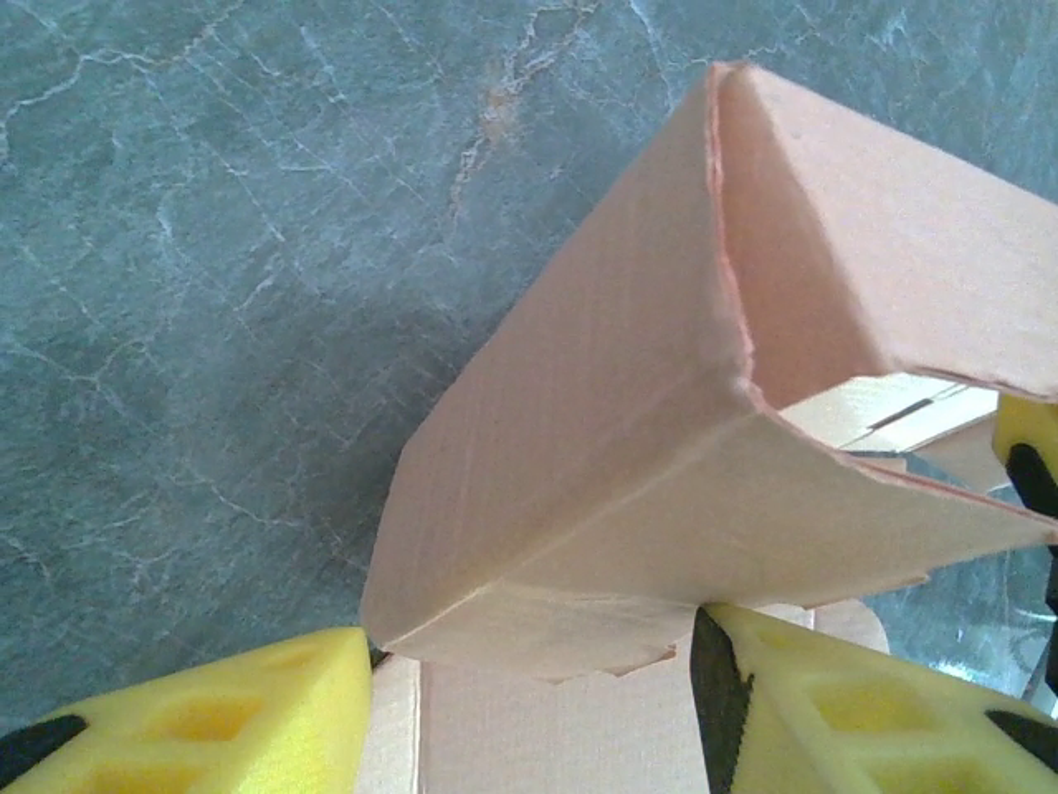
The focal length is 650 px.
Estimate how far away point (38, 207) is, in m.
0.107
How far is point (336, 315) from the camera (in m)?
0.135
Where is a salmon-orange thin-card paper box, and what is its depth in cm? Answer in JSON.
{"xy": [607, 478], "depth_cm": 6.3}
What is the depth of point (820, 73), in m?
0.234
